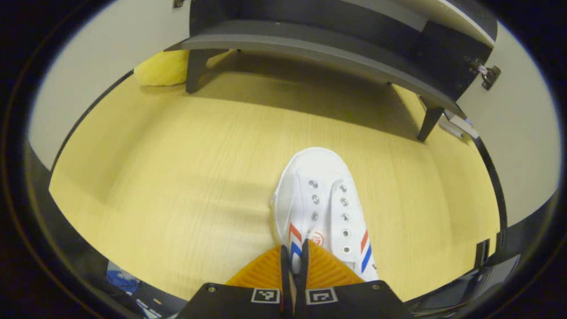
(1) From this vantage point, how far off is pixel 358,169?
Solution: 8.9 in
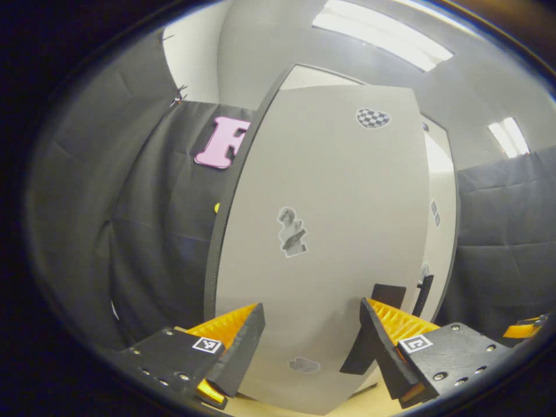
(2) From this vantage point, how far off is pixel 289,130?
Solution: 11.1 in
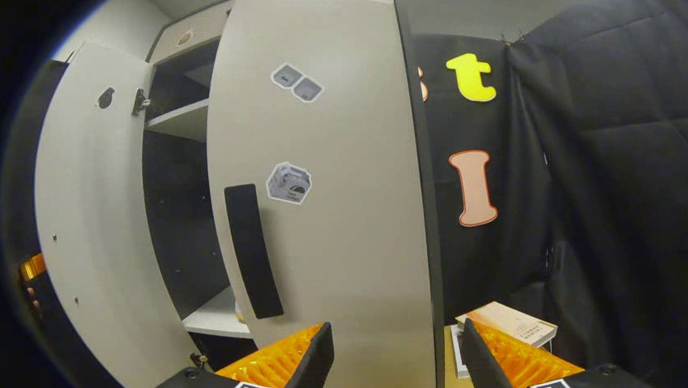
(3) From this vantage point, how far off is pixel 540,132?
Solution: 30.8 in
